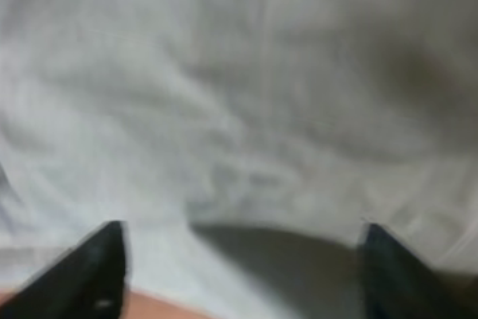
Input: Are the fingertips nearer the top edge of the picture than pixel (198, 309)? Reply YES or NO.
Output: YES
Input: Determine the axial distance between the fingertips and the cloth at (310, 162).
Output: 0.124 m
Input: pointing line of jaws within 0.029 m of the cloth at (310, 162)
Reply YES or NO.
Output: NO
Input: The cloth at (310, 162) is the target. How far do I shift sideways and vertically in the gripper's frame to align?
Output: 0.034 m right, 0.055 m down
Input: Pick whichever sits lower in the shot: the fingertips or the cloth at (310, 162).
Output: the fingertips
